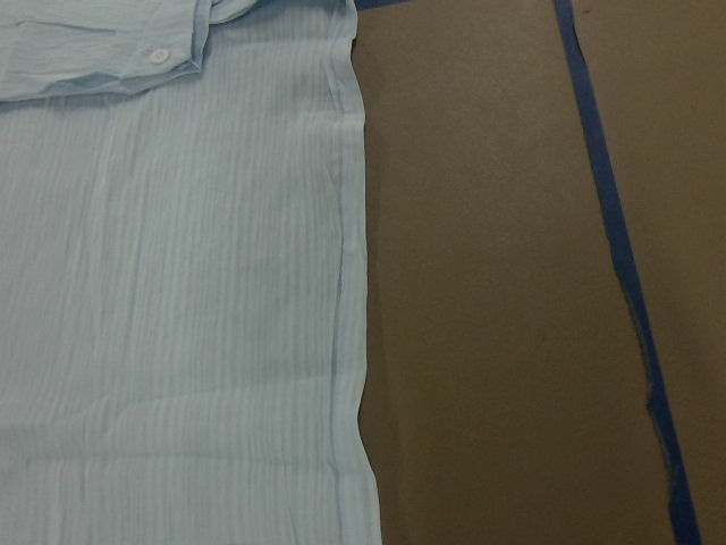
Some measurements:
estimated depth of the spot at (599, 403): 9.2 inches
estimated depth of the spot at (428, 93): 11.8 inches
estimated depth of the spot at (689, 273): 9.6 inches
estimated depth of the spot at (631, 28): 11.4 inches
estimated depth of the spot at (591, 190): 10.4 inches
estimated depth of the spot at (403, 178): 11.2 inches
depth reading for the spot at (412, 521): 9.1 inches
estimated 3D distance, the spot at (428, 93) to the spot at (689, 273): 6.4 inches
